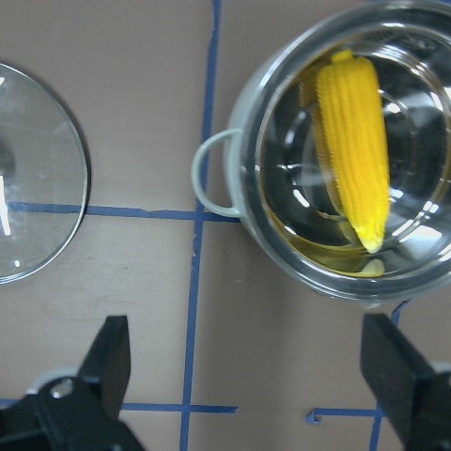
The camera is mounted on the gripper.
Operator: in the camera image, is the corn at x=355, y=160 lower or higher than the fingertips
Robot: Higher.
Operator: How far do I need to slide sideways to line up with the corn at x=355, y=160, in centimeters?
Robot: Right 10.5 cm.
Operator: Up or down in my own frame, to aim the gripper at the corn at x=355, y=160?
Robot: Up.
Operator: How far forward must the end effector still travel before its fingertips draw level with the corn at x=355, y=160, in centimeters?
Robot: 23.5 cm.
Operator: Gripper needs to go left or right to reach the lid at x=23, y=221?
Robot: Left.
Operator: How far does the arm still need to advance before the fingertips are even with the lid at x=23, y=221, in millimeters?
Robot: 311 mm.
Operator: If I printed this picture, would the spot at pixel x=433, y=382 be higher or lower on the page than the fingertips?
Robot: Lower.
